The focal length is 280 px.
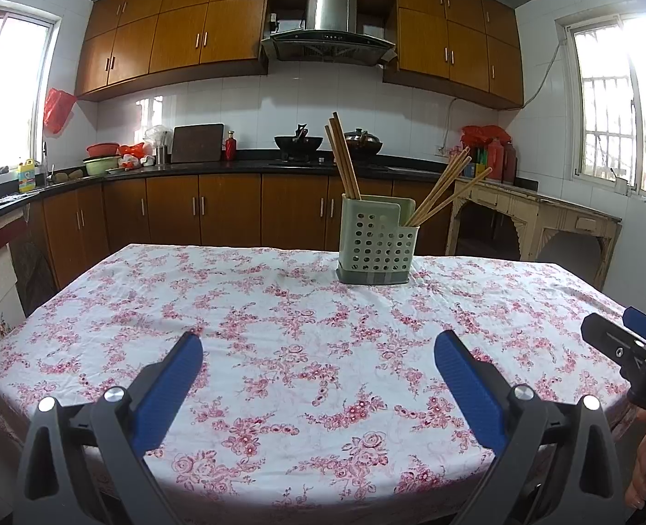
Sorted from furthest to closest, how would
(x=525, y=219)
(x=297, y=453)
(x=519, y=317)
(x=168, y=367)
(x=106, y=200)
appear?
(x=106, y=200)
(x=525, y=219)
(x=519, y=317)
(x=297, y=453)
(x=168, y=367)

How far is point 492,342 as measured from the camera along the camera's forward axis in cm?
32.4

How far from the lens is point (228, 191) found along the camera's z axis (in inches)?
60.27

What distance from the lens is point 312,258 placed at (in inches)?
22.74

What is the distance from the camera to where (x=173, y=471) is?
0.145 meters

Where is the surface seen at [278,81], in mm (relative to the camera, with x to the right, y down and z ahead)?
(-330, -1366, 1795)

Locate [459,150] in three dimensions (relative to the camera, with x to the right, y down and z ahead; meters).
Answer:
(1.108, -0.903, 1.964)

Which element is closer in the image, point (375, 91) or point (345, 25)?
point (345, 25)

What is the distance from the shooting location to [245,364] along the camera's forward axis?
0.909 feet

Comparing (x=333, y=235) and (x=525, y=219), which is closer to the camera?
(x=525, y=219)

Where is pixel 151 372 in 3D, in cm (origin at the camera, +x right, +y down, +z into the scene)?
(-5.5, 3.6, 7.4)

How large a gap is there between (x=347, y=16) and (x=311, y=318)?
2.016m

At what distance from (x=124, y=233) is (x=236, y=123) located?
114.7 cm

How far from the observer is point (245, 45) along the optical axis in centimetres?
136.5

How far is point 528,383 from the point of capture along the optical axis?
24.6cm

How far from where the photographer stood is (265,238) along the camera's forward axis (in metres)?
1.651

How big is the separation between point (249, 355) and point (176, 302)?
0.533ft

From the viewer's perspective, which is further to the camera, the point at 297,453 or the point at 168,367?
the point at 297,453

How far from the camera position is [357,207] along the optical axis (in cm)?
43.2

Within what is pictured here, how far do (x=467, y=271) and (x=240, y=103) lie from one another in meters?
2.001

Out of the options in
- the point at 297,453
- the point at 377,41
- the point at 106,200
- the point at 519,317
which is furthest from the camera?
the point at 106,200

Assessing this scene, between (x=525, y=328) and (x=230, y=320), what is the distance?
44.1 cm

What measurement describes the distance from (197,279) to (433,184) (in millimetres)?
1526
